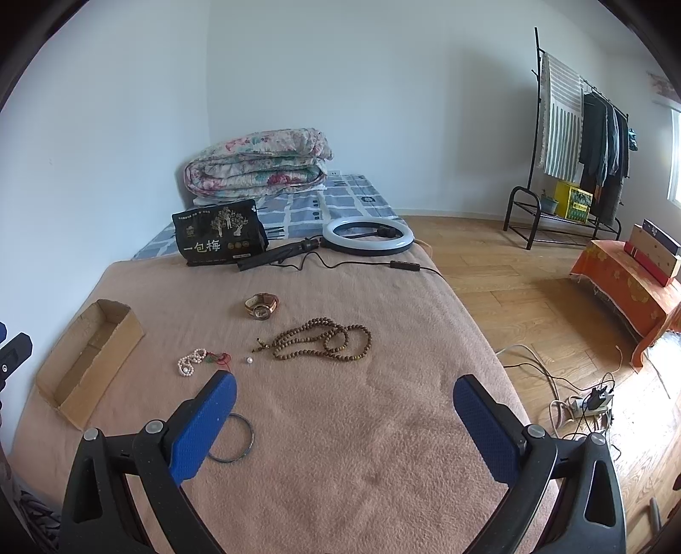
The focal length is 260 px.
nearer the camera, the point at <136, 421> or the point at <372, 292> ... the point at <136, 421>
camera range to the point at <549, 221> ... 66.9 in
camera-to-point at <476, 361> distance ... 14.4 in
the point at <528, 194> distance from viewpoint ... 60.7 in
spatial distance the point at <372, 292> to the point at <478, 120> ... 70.8 in
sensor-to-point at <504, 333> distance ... 33.5 in
